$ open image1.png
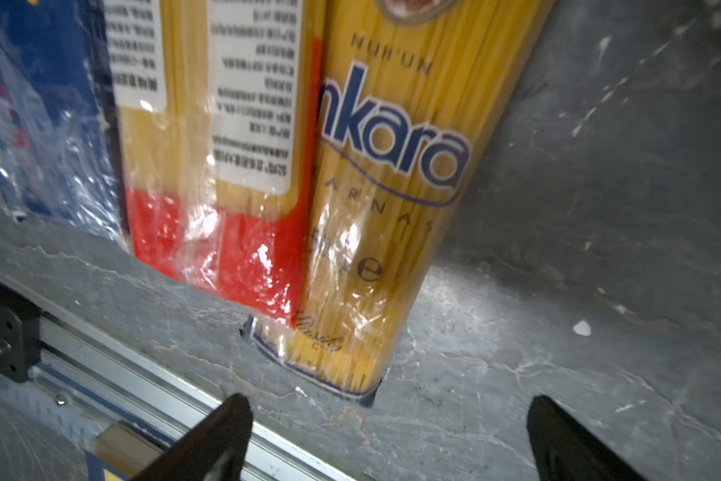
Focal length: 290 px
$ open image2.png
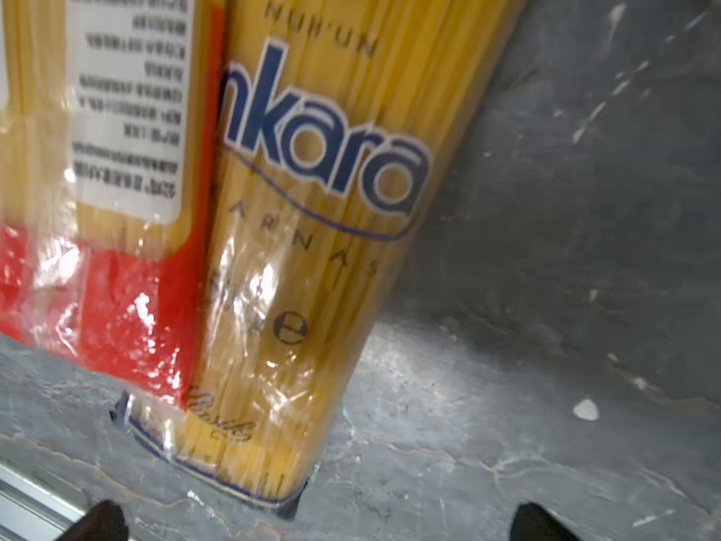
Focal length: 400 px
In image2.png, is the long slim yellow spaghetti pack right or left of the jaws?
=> Left
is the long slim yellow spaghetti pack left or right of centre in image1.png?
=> Left
